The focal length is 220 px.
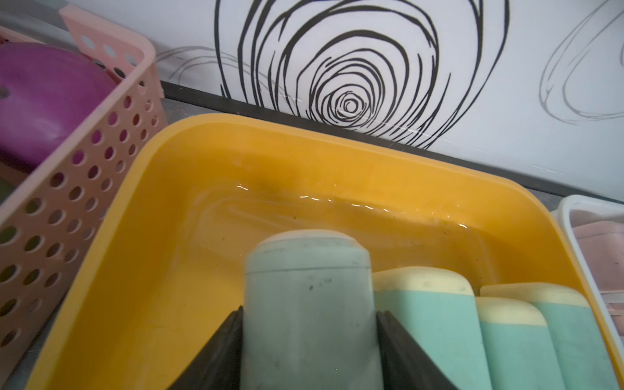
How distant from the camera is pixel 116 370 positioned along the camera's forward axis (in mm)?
122

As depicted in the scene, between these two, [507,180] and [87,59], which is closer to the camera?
[87,59]

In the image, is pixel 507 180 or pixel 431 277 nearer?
pixel 431 277

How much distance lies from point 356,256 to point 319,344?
0.031 m

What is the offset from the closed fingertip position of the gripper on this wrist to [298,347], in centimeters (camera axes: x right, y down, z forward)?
(-0.4, -0.6, -2.7)

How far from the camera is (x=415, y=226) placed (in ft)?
0.794

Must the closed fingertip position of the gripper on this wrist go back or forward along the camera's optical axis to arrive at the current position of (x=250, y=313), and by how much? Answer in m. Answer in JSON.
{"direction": "back", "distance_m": 0.017}

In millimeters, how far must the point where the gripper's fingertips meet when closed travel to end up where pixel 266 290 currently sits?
32

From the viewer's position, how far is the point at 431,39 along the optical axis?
0.729ft

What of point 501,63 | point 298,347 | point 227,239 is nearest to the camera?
point 298,347

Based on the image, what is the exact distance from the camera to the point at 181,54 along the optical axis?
0.241 metres

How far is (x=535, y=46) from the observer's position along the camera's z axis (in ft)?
0.730

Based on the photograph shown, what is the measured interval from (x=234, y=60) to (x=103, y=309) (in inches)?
9.45

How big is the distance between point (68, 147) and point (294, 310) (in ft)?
0.455

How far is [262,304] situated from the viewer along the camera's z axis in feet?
0.246

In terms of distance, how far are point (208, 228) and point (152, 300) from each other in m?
0.059

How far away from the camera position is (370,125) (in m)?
0.311

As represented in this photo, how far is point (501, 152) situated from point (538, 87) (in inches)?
4.20

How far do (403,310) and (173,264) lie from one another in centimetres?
16.4

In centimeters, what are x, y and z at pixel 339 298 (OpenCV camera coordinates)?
(1.0, 3.2, 7.3)

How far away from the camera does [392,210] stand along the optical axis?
238 mm

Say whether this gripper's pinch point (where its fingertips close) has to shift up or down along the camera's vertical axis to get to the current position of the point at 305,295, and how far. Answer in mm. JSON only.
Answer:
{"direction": "up", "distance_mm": 20}

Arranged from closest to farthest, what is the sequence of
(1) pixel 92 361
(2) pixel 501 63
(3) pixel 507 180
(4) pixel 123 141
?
1. (1) pixel 92 361
2. (4) pixel 123 141
3. (3) pixel 507 180
4. (2) pixel 501 63

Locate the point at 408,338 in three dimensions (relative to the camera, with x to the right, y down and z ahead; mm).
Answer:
(34, 46, 75)

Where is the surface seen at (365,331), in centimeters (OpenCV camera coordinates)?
(1.9, 4.4, 7.5)

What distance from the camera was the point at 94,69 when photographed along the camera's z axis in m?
0.153

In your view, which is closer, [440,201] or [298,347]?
[298,347]
